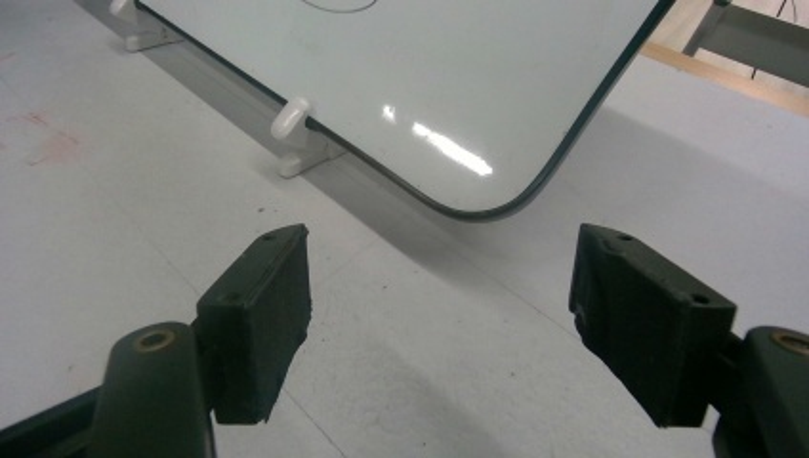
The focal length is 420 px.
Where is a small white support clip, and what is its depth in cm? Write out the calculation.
Position in the image: (313, 147)
Opposite edges: (284, 105), (313, 165)
Apparent size = √((313 - 284)² + (165 - 105)²) = 67 px
True size ≈ 3.4 cm
Depth = focal length × true size / apparent size = 420 × 3.4 / 67 = 21.3 cm
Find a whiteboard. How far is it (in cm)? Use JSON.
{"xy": [456, 84], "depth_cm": 17.2}
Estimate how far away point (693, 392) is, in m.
0.07
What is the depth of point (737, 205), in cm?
23.8
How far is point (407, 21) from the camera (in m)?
0.18
